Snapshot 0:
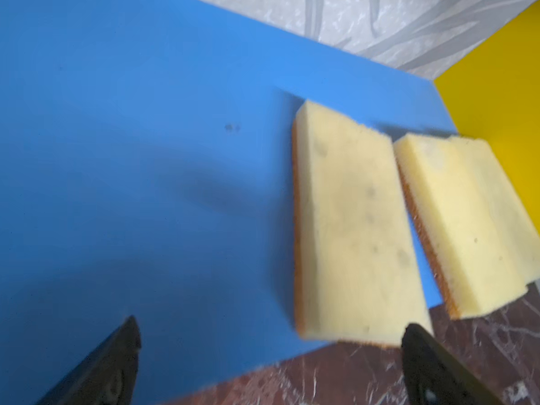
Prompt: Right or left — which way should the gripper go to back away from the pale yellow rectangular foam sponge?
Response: left

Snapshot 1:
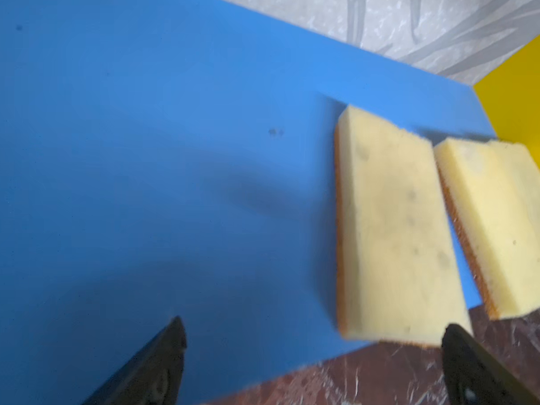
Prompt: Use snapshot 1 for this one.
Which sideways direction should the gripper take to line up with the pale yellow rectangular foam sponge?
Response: right

